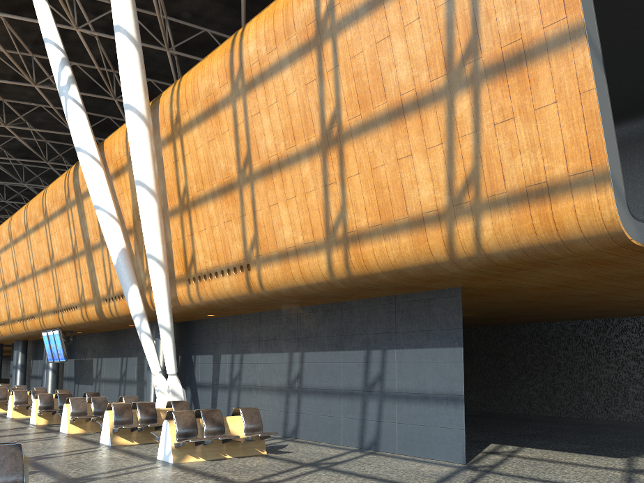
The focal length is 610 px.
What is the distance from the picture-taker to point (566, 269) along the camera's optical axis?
8735 mm

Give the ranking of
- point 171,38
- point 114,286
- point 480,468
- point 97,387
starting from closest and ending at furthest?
point 480,468, point 114,286, point 97,387, point 171,38

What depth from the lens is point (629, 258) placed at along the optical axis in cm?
788

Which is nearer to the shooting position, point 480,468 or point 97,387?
point 480,468

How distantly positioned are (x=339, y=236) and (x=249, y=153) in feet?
9.48

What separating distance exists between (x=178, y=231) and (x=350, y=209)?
6.11m

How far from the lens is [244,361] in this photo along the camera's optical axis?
15913mm

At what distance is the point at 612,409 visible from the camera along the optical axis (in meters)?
18.6

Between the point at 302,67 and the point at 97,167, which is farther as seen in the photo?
the point at 97,167

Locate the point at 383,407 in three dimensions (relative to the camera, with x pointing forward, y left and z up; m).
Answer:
(11.72, -1.20, -3.23)

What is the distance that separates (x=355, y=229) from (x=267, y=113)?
3.01 meters

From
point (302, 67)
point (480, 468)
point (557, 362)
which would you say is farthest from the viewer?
point (557, 362)

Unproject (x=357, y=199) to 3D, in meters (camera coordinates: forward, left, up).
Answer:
(9.95, -0.58, 0.66)

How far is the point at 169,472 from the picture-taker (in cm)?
941

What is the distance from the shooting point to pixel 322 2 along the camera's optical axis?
33.0 feet

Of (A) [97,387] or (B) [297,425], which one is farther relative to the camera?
(A) [97,387]

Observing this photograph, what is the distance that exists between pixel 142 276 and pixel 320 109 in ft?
28.2

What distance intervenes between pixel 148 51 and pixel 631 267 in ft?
96.5

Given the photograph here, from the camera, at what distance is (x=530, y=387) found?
20.9 m

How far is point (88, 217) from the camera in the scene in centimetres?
1924

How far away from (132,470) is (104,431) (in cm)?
373

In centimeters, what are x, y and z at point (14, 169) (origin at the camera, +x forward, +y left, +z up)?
(5169, 2523, 581)

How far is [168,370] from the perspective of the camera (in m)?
15.3
